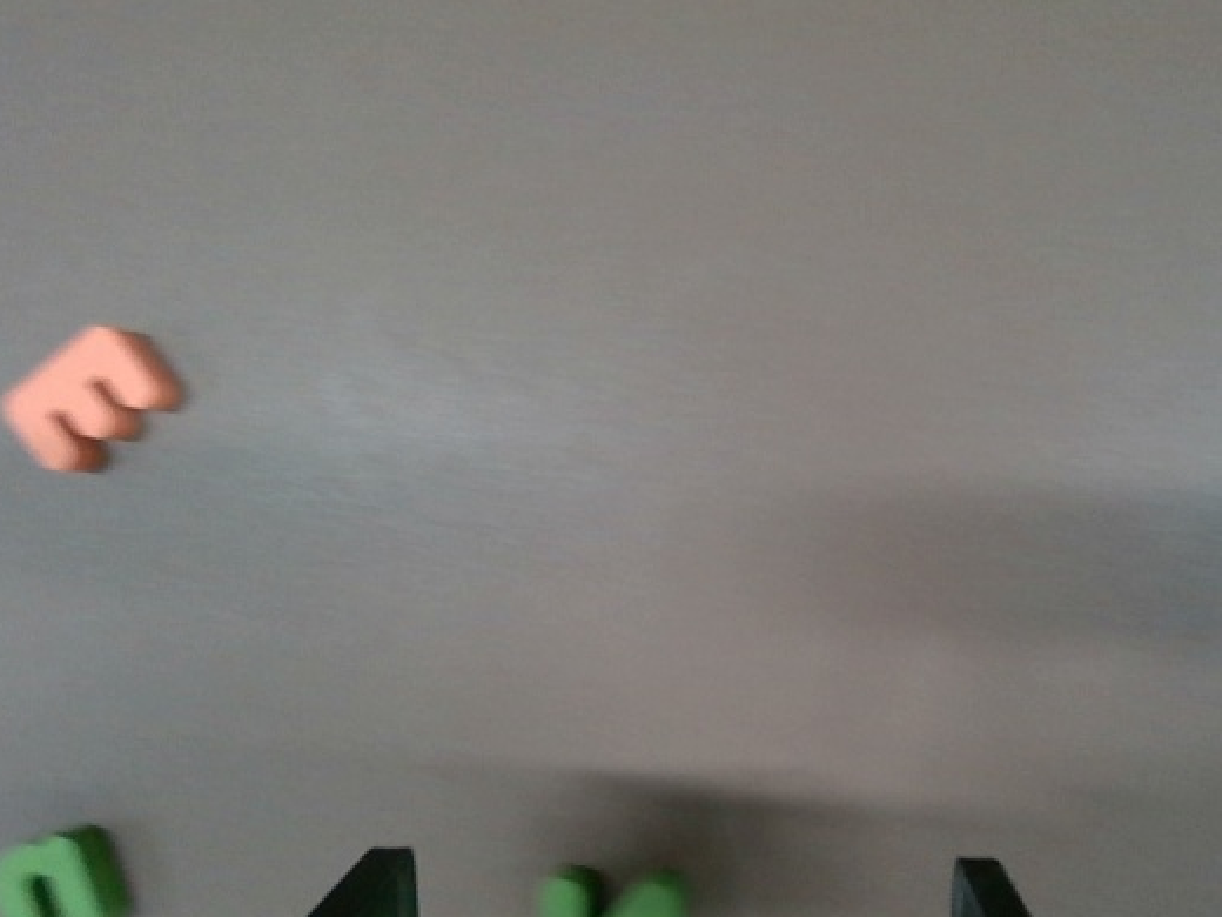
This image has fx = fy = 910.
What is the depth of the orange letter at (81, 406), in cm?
19.9
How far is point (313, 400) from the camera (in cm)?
20.4
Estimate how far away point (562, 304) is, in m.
0.199
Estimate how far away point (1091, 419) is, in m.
0.193
